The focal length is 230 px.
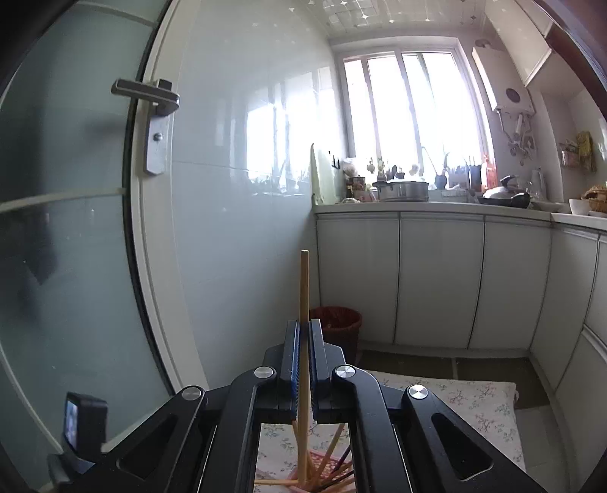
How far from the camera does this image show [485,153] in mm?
1103

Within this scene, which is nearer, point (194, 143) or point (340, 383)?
point (340, 383)

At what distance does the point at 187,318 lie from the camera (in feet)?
1.195

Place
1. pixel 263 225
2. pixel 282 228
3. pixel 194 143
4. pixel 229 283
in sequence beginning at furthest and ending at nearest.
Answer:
pixel 282 228
pixel 263 225
pixel 229 283
pixel 194 143

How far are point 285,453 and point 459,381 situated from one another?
458 millimetres

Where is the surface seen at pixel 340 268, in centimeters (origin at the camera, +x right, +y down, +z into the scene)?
(16.9, 0.9, 111.9)

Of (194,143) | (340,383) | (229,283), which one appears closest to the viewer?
(340,383)

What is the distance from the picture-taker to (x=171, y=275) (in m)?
0.333

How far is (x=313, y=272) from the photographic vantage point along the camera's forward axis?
44.51 inches

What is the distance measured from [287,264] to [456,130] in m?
1.507

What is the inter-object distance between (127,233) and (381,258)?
0.962 meters

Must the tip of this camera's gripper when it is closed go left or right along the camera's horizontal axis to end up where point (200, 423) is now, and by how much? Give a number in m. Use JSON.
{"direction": "left", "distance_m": 0.032}

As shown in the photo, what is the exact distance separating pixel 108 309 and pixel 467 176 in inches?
68.07

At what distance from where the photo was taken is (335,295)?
1163 millimetres

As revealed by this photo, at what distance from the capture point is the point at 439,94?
1167 millimetres

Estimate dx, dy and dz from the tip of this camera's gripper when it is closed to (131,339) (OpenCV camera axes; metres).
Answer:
(-0.270, 0.076, 0.146)

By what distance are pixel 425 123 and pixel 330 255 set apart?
4.050ft

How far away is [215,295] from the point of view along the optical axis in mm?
578

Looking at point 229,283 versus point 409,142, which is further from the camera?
point 409,142

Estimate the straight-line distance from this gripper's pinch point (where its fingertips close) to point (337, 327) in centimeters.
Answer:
99.4

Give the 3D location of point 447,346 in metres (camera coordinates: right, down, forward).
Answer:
(0.705, 0.396, 0.955)

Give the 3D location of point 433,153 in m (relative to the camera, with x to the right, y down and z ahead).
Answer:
(0.893, -0.791, 1.310)

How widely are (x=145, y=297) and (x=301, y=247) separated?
752 mm

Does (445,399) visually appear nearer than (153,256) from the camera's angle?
No

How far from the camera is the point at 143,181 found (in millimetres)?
269

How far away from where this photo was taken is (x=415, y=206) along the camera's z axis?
89.4cm

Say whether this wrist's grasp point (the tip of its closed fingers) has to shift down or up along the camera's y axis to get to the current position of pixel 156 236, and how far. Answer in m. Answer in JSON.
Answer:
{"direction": "up", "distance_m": 0.082}
